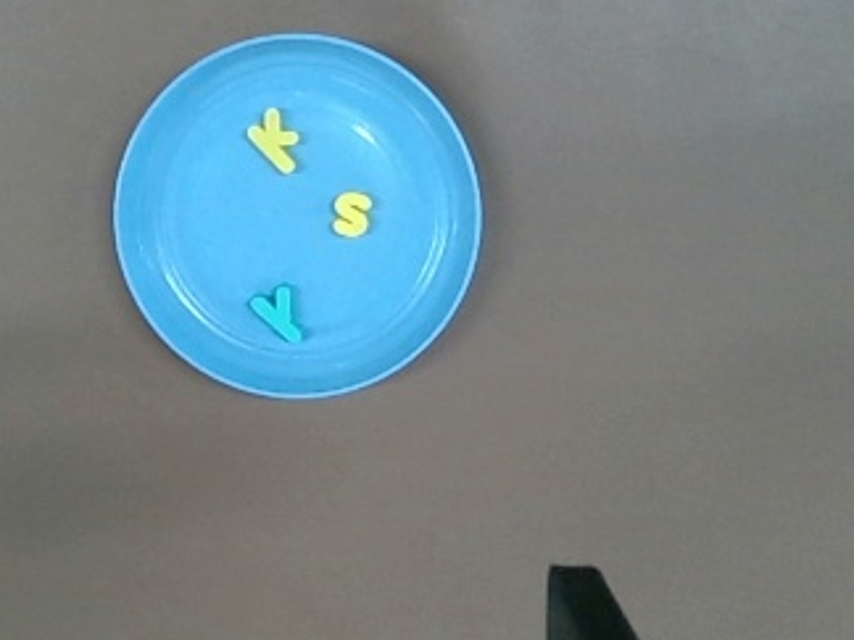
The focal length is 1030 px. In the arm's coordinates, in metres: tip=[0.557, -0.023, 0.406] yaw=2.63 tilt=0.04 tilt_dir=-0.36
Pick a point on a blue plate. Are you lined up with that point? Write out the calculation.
Blue plate: at (291, 138)
Going straight down, the gripper lands at: (327, 246)
Offset right in the picture ≈ -0.019 m
Offset up in the picture ≈ 0.060 m
Picture right, in the arm's axes = (cos(yaw), sin(yaw)) = (cos(2.63), sin(2.63)) = (-0.872, 0.490)
Picture up, in the arm's axes = (-sin(yaw), cos(yaw)) = (-0.490, -0.872)
Move = offset right · picture right + offset up · picture up = -0.019 · (-0.872, 0.490) + 0.060 · (-0.490, -0.872) = (-0.013, -0.062) m
Target = tip + move = (0.557, -0.023) + (-0.013, -0.062) = (0.544, -0.085) m
Length of the move = √((-0.013)² + (-0.062)²) = 0.063 m
Lined up (within 0.02 m)? 0.063 ≥ 0.02, so no
